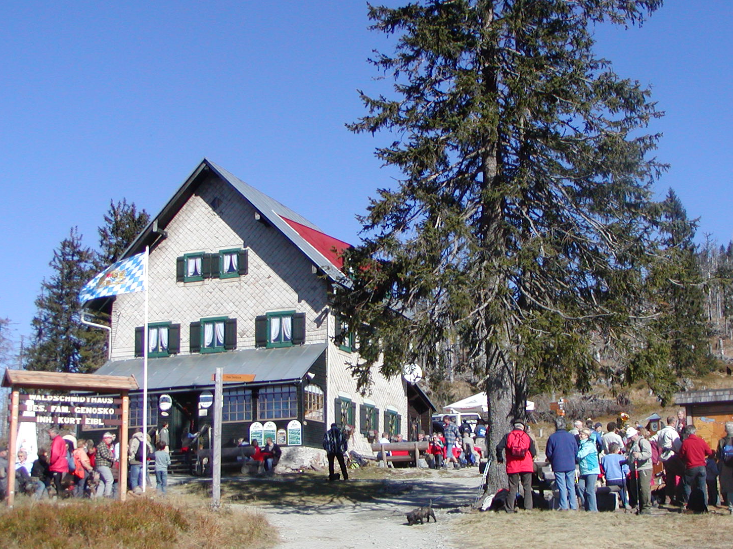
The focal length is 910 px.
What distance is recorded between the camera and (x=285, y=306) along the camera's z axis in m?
32.1

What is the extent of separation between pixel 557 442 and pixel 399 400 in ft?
76.0

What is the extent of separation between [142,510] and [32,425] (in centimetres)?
1250

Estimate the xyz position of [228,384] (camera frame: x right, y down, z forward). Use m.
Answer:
(-4.66, 3.71, 30.75)

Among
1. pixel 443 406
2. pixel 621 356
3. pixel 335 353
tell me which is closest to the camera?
pixel 621 356

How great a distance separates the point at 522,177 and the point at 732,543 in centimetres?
775

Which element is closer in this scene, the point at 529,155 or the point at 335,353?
the point at 529,155

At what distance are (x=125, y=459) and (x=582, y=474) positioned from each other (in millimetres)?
8081

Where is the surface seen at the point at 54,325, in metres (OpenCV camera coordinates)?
(-18.82, 3.08, 54.65)

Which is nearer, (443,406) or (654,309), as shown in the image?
(654,309)

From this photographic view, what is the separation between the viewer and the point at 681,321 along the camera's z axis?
19.8 m

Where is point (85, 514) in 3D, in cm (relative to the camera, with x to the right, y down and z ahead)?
(-365, 311, 1179)

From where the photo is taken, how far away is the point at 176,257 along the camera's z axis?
34.1 meters

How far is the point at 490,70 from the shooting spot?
58.5 ft

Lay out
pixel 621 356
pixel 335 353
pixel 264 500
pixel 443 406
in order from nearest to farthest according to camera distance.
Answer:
pixel 621 356 → pixel 264 500 → pixel 335 353 → pixel 443 406

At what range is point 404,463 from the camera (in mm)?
29920

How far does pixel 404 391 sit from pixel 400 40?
23.0 meters

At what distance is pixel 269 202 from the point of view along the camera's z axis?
35.7 metres

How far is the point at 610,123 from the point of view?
1740 centimetres

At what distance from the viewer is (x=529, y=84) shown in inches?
672

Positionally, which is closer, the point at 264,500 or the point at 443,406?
the point at 264,500

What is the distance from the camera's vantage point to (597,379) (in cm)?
1697

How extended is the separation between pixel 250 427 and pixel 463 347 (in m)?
15.1
